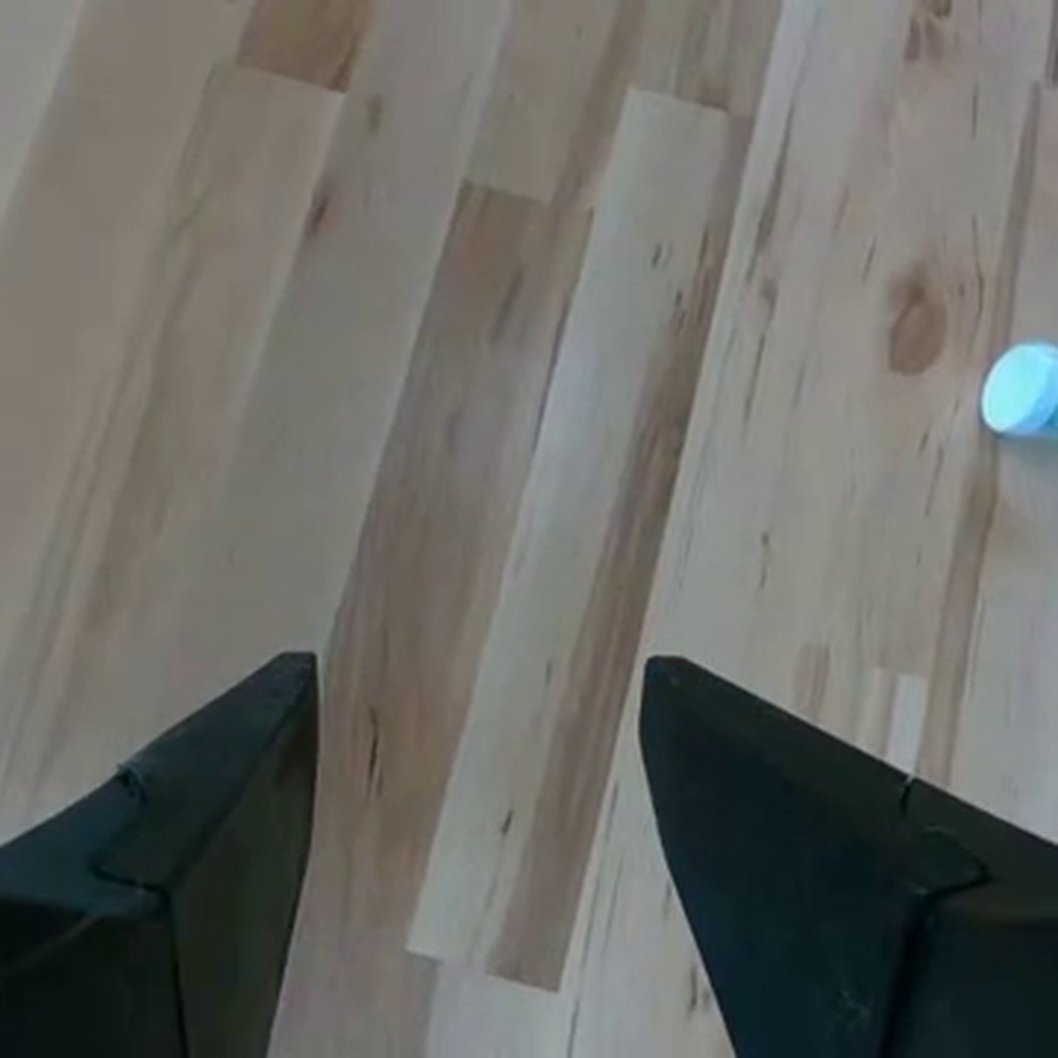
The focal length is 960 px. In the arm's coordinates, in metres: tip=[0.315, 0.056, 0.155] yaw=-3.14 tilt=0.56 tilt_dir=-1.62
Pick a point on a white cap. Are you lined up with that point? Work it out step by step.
White cap: pixel (1024, 392)
Where the gripper would land: (431, 725)
Offset right in the image ≈ 0.177 m
Offset up in the image ≈ 0.097 m
Image right, in the arm's axes = (cos(yaw), sin(yaw)) = (cos(-3.14), sin(-3.14)) = (-1.000, -0.002)
Image up, in the arm's axes = (-sin(yaw), cos(yaw)) = (0.002, -1.000)
Move = offset right × image right + offset up × image up = 0.177 × (-1.000, -0.002) + 0.097 × (0.002, -1.000) = (-0.177, -0.097) m
Goal = tip + move = (0.315, 0.056) + (-0.177, -0.097) = (0.138, -0.041) m
Length of the move = √((-0.177)² + (-0.097)²) = 0.202 m
Lined up (within 0.02 m)? 0.202 ≥ 0.02, so no
